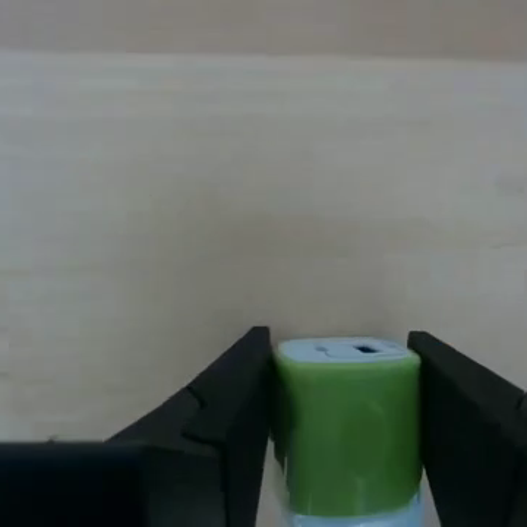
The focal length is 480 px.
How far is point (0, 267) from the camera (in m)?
0.097
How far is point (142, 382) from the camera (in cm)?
10.5
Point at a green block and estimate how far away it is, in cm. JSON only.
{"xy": [347, 425], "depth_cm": 8.2}
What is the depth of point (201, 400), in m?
0.070
